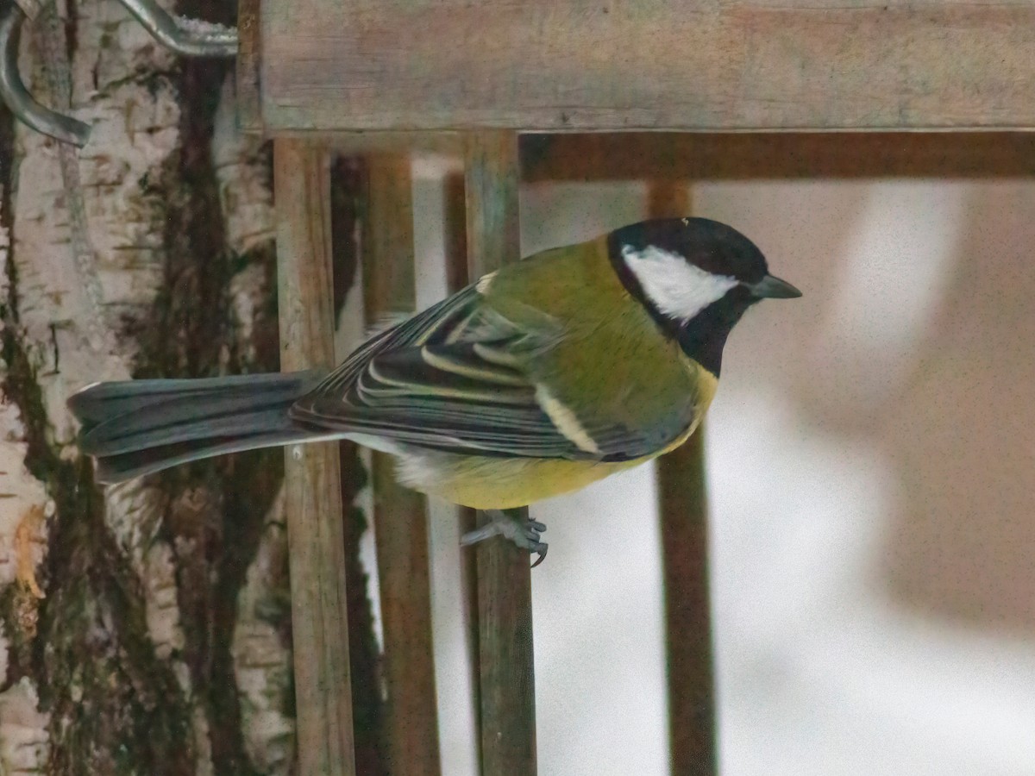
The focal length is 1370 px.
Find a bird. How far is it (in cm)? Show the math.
Position in the image: (487, 378)
Opposite edges: (99, 460), (798, 295)
Size in the image = sqrt((798 - 99)^2 + (460 - 295)^2) = 718 px
True size ≈ 13.0 cm
Distance = focal length * true size / size in the image = 1370 * 13.0 / 718 = 24.8 cm
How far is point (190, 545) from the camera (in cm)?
28.7
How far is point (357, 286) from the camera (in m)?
0.29
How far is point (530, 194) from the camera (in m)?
0.29
